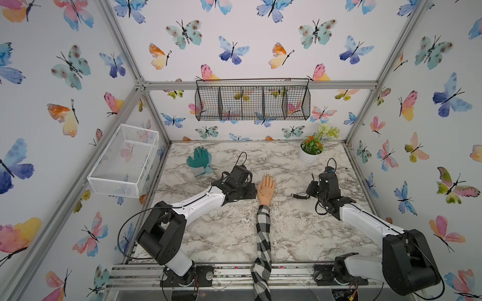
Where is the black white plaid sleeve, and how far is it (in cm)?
(263, 261), 74.5 cm
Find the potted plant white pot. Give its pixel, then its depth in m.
(311, 147), 0.998 m
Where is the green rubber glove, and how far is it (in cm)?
(202, 157), 114.1 cm
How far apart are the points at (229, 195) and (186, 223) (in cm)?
20.2
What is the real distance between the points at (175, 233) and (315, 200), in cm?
74.2
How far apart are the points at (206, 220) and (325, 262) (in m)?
0.55
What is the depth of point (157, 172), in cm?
114.5
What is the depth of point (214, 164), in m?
1.13
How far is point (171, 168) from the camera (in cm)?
109.8
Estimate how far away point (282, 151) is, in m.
1.19
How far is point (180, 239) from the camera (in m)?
0.47
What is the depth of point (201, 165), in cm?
107.8
